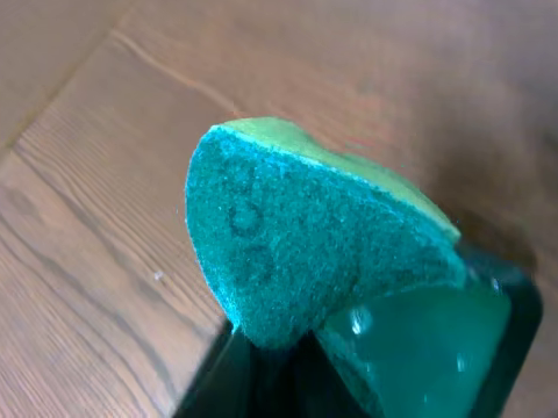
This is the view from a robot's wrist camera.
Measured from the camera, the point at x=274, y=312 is 3.1 inches away.
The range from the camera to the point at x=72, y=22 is 18.5 inches.
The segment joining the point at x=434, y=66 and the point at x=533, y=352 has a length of 10.0 inches.
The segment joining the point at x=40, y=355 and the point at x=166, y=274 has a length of 6.3 inches.
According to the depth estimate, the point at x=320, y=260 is 3.1 inches from the camera.
